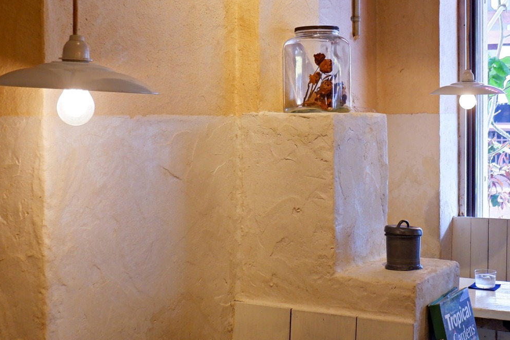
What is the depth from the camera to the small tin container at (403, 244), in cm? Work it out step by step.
Opposite edges: (403, 219), (403, 270)
Physical size across the line of sight ≈ 12.0 cm
Size in pixels = 270 - 219 = 51 px
Focal length ≈ 850 px
Distance from the camera = focal length · physical size / size in pixels = 850 · 12.0 / 51 = 200.0 cm
